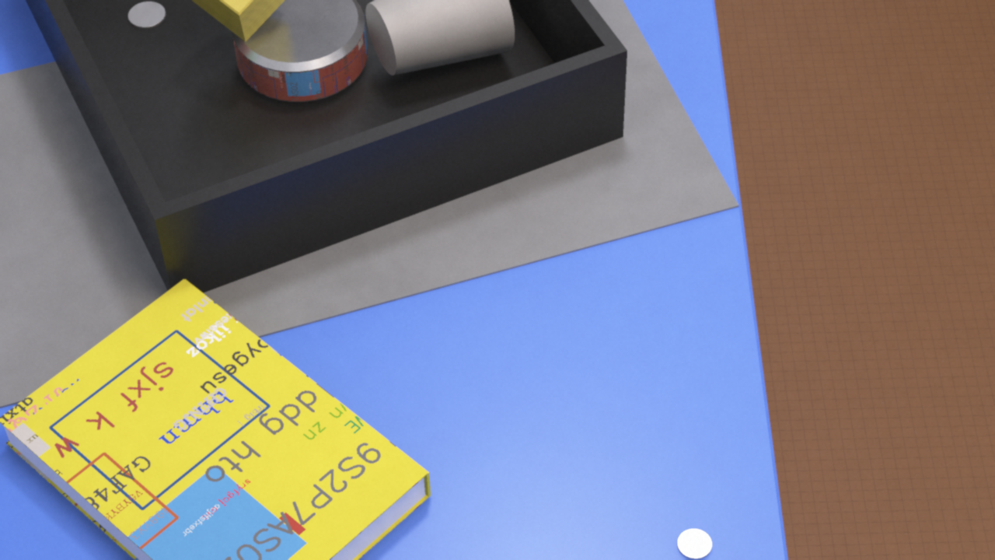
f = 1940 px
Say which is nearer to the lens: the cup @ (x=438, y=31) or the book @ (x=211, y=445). the book
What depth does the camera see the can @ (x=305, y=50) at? approx. 1.222 m
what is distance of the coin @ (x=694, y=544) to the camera approx. 1.031 m
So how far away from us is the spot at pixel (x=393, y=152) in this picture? approx. 1.134 m
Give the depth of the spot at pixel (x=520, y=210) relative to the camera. approx. 1.184 m
